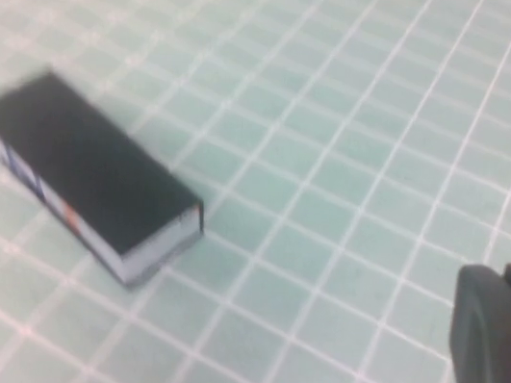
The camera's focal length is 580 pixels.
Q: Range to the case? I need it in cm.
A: 39.5
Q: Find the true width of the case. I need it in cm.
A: 7.5
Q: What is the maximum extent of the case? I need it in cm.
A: 17.8
